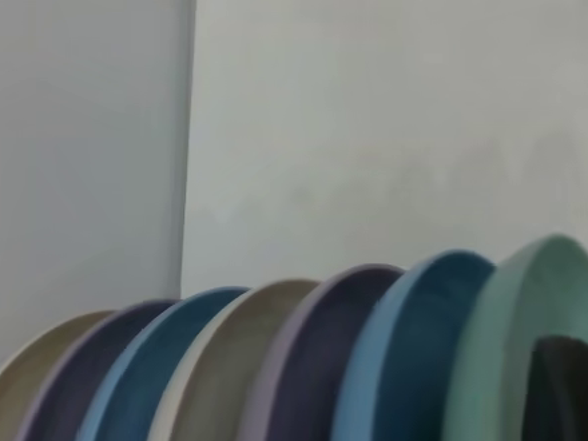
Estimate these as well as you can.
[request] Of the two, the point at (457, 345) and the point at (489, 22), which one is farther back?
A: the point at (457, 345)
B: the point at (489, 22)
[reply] B
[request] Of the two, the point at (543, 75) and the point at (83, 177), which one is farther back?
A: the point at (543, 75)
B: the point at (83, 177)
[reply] B
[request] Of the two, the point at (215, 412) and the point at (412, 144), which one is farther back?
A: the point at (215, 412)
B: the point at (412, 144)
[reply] B
